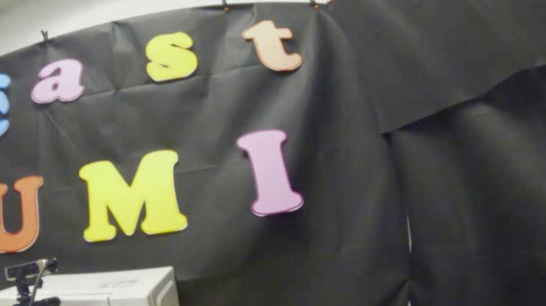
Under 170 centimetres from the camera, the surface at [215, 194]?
yes
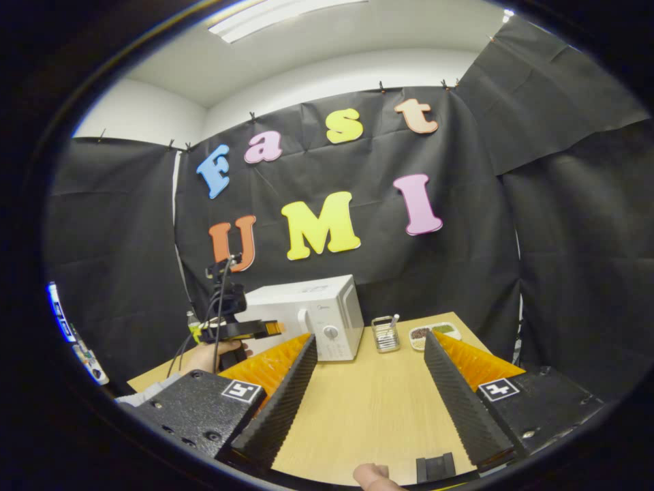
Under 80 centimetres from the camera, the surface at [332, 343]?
yes
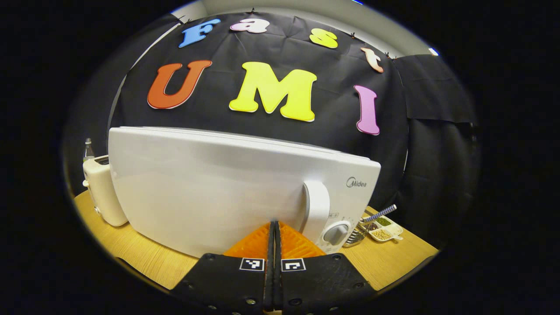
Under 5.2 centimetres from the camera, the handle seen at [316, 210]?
no
